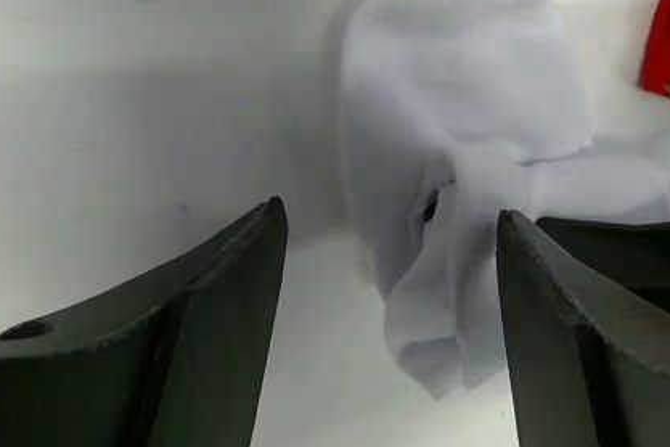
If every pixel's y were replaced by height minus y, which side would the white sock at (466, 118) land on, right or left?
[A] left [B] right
[B] right
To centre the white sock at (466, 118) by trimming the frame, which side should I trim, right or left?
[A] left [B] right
[A] left
